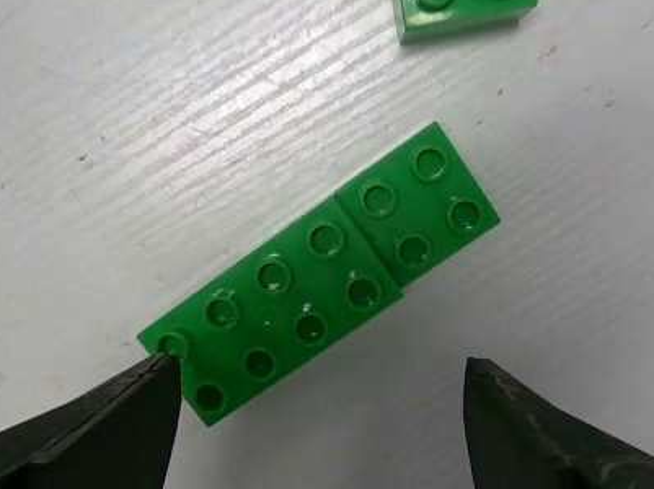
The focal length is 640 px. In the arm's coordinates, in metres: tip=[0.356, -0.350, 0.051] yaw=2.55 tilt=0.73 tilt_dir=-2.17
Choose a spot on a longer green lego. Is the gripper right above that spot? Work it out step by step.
Longer green lego: pixel (338, 268)
Spot straight below the gripper: (320, 356)
Offset right in the picture ≈ 0.004 m
Offset up in the picture ≈ 0.022 m
Picture right, in the arm's axes = (cos(yaw), sin(yaw)) = (cos(2.55), sin(2.55)) = (-0.830, 0.558)
Picture up, in the arm's axes = (-sin(yaw), cos(yaw)) = (-0.558, -0.830)
Move = offset right × picture right + offset up × picture up = 0.004 × (-0.830, 0.558) + 0.022 × (-0.558, -0.830) = (-0.016, -0.016) m
Goal = tip + move = (0.356, -0.350) + (-0.016, -0.016) = (0.340, -0.366) m
Distance to move = √((-0.016)² + (-0.016)²) = 0.023 m
Lined up (within 0.02 m)? 0.023 ≥ 0.02, so no
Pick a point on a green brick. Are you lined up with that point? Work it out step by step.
Green brick: pixel (421, 207)
Spot straight below the gripper: (320, 356)
Offset right in the picture ≈ 0.026 m
Offset up in the picture ≈ 0.037 m
Picture right, in the arm's axes = (cos(yaw), sin(yaw)) = (cos(2.55), sin(2.55)) = (-0.830, 0.558)
Picture up, in the arm's axes = (-sin(yaw), cos(yaw)) = (-0.558, -0.830)
Move = offset right × picture right + offset up × picture up = 0.026 × (-0.830, 0.558) + 0.037 × (-0.558, -0.830) = (-0.042, -0.016) m
Goal = tip + move = (0.356, -0.350) + (-0.042, -0.016) = (0.314, -0.366) m
Distance to move = √((-0.042)² + (-0.016)²) = 0.045 m
Lined up (within 0.02 m)? 0.045 ≥ 0.02, so no
